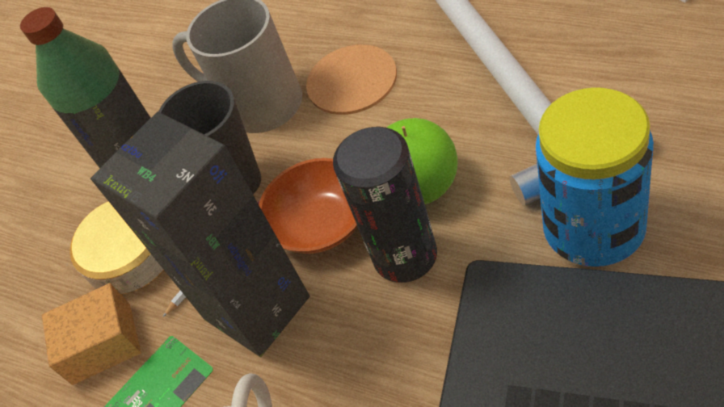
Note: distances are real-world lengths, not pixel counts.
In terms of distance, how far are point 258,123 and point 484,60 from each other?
218 mm

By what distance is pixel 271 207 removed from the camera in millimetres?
695

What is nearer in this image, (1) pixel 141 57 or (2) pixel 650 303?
(2) pixel 650 303

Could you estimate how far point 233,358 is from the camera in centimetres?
63.7

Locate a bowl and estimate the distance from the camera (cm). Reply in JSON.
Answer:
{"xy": [308, 207], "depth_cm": 70.3}

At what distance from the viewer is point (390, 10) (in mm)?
838

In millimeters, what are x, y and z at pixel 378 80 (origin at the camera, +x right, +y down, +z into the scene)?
(16, -118, 776)

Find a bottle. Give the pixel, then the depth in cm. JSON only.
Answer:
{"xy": [83, 86], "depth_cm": 66.9}

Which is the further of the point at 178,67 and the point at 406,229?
the point at 178,67

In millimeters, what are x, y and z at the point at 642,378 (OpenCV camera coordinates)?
(187, 117, 542)

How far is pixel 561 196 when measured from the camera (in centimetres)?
55.1

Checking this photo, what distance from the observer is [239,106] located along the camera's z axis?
0.748 m

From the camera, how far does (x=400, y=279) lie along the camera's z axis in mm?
634

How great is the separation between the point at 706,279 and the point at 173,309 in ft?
1.358

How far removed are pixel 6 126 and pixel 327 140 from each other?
37.0cm

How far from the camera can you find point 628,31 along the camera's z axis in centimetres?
74.5

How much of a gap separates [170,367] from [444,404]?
22.5 cm

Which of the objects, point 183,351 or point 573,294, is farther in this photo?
point 183,351

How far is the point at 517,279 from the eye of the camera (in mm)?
607

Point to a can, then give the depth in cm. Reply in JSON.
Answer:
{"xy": [111, 253], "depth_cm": 68.3}

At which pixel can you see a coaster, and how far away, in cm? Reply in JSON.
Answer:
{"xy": [351, 79], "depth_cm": 78.5}
